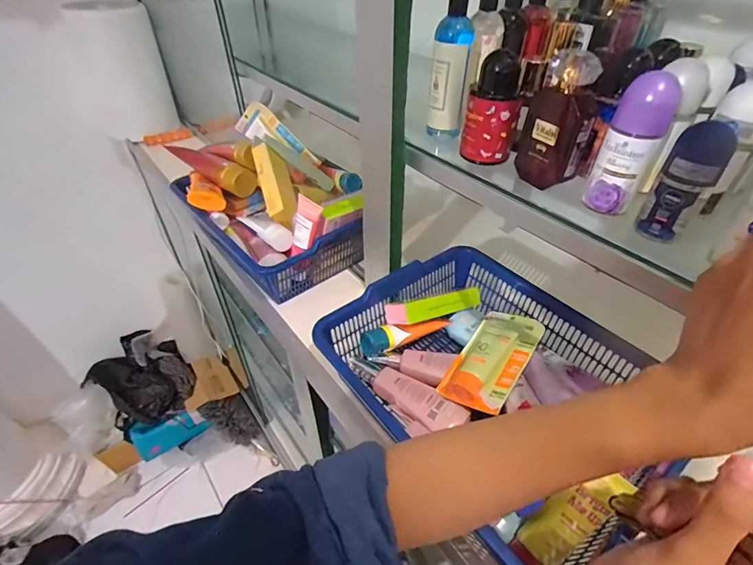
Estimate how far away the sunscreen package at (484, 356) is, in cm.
48.2
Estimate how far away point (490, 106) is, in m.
0.378
